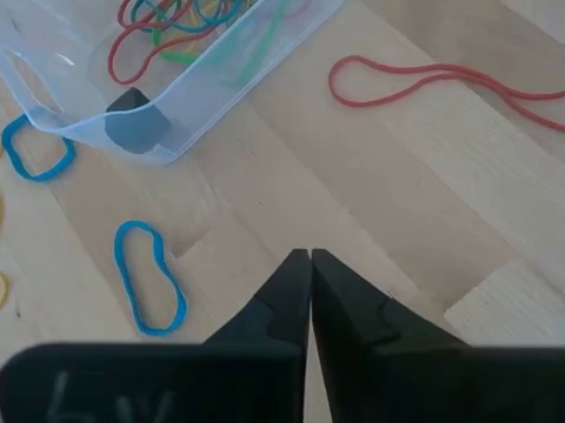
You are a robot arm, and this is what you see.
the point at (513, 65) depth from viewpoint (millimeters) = 204
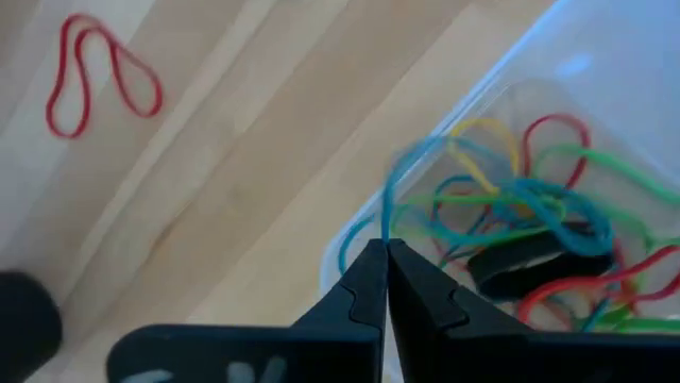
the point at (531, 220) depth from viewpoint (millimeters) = 162
